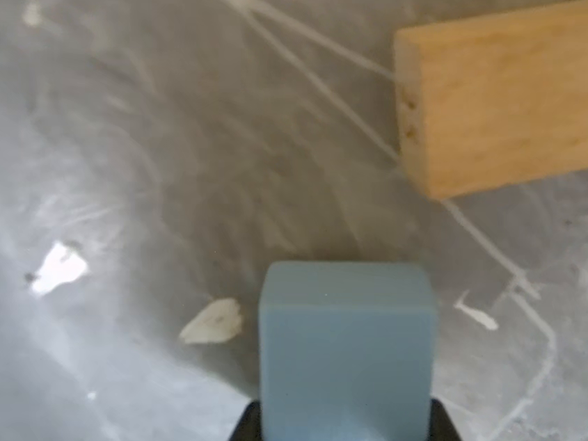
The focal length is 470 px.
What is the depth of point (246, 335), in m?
0.095
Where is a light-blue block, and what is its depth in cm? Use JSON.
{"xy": [346, 316], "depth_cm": 7.5}
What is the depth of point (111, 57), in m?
0.072
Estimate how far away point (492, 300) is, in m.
0.103
